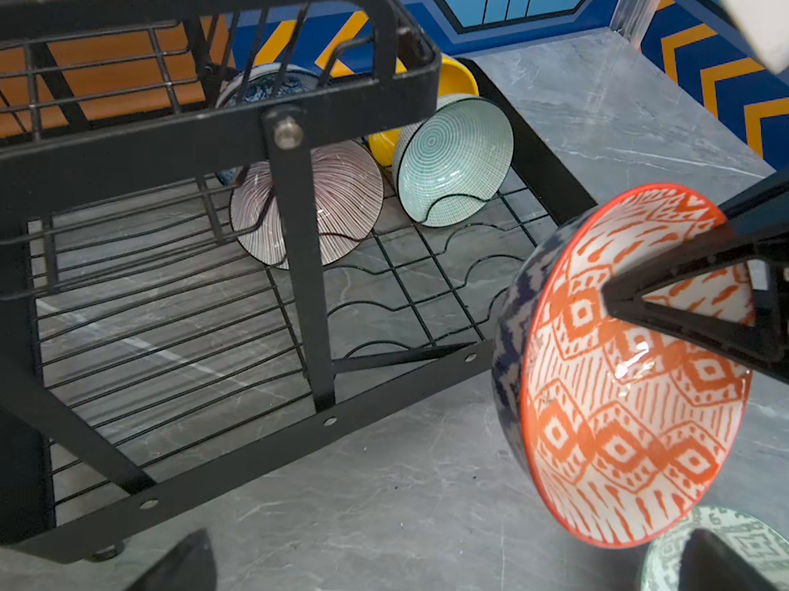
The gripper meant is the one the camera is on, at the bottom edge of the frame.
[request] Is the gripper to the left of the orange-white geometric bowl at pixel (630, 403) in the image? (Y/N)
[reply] Y
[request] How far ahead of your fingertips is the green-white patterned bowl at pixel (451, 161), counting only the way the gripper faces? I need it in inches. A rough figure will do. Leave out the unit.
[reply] 15
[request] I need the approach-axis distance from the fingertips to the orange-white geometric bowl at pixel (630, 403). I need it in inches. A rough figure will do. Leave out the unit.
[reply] 4
